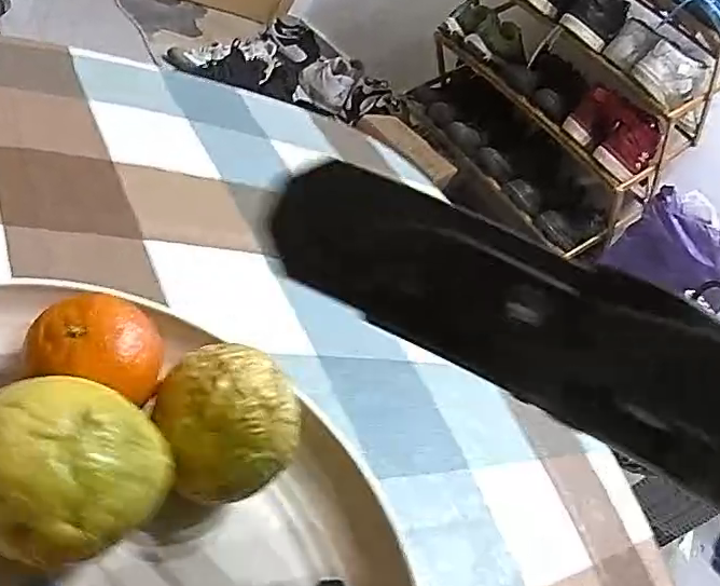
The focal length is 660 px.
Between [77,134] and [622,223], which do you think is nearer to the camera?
[77,134]

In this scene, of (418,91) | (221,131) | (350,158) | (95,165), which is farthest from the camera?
(418,91)

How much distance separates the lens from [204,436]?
0.17 metres

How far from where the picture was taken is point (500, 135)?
1.72 metres

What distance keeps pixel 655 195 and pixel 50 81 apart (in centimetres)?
135.6

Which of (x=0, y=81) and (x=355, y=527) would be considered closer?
(x=355, y=527)

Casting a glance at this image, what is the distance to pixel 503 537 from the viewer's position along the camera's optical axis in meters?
0.29

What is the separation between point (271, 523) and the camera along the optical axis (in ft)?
0.68

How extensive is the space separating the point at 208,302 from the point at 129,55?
1.57 meters

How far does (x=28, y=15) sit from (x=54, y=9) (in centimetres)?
12.7

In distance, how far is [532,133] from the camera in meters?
1.69

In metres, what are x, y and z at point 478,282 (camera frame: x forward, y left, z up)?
(0.088, -0.016, 0.002)

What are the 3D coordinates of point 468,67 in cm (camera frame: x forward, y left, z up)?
(182.5, -33.6, 64.7)

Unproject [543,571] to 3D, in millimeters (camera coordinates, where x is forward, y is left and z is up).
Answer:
(288, -93, -124)

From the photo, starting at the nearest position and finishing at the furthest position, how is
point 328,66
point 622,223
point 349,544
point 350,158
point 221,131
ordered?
point 349,544 < point 221,131 < point 350,158 < point 622,223 < point 328,66

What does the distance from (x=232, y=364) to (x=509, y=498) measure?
185 mm

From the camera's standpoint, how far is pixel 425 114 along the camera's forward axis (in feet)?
5.76

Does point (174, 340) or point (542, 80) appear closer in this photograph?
point (174, 340)

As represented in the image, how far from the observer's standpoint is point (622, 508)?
1.247 feet

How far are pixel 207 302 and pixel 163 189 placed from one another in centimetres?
8.2

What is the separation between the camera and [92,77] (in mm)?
382

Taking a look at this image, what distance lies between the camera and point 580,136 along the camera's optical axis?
4.868ft

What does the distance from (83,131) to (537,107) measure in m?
1.41
